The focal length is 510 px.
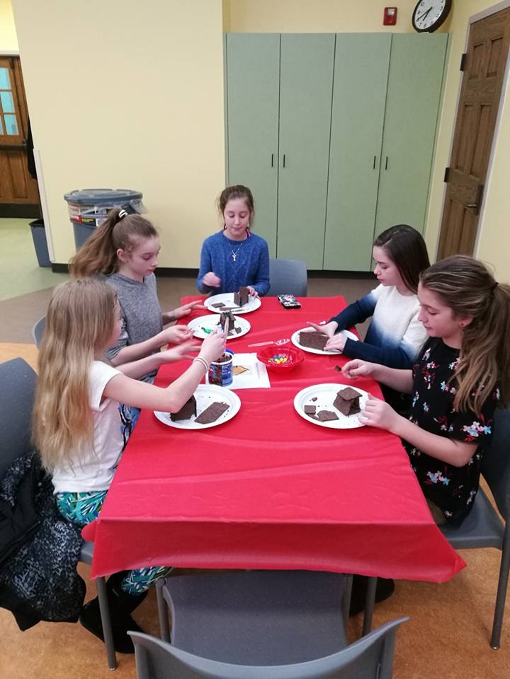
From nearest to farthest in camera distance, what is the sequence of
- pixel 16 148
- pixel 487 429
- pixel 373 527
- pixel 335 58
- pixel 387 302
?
1. pixel 373 527
2. pixel 487 429
3. pixel 387 302
4. pixel 335 58
5. pixel 16 148

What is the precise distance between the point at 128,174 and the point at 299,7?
7.45 feet

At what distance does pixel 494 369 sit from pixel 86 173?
470 centimetres

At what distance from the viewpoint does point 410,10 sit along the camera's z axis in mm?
4730

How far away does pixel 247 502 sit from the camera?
45.3 inches

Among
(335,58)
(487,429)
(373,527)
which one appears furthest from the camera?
(335,58)

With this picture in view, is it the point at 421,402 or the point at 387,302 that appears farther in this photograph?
the point at 387,302

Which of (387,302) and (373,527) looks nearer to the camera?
(373,527)

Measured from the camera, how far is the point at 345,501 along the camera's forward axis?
1152 millimetres

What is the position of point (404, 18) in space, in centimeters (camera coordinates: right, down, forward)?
(140, -303, 476)

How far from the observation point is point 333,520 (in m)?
1.10

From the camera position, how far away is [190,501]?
1156mm

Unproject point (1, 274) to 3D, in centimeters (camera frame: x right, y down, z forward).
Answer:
(-275, -71, 549)

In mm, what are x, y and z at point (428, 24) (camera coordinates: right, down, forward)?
(1537, -2790, 4469)

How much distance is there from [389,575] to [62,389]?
0.95 meters

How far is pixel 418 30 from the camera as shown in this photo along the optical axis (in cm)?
459

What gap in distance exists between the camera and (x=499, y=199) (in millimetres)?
3340

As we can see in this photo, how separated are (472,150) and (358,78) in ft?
4.34

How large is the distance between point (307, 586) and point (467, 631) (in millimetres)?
773

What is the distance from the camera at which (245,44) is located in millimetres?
4488

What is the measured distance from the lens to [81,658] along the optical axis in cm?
163

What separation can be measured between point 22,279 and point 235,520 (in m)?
4.96

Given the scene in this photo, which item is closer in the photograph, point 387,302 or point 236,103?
point 387,302
